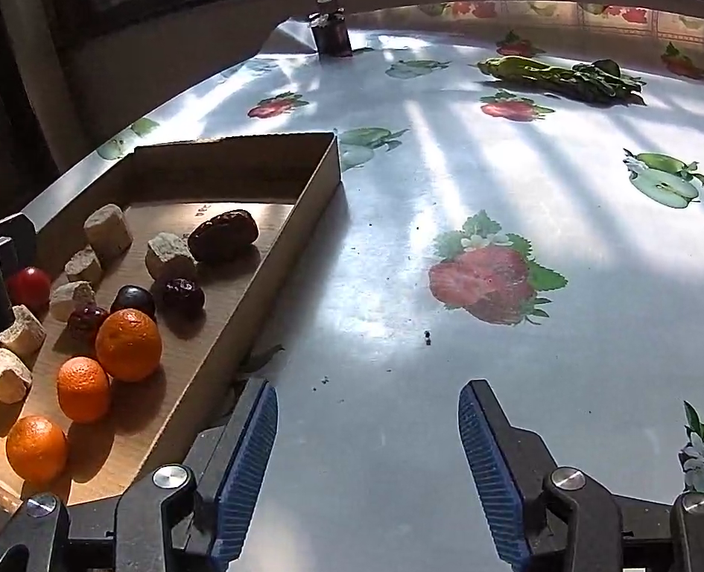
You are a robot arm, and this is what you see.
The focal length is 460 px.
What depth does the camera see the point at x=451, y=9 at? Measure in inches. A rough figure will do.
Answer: Approx. 25 inches
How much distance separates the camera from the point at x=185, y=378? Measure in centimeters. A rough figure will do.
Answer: Approx. 21 centimeters
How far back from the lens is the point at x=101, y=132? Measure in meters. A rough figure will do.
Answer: Approx. 1.85 meters
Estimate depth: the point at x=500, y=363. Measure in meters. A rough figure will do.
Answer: Approx. 0.20 meters
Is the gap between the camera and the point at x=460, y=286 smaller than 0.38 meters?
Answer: Yes
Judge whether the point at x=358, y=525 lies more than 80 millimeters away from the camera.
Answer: Yes
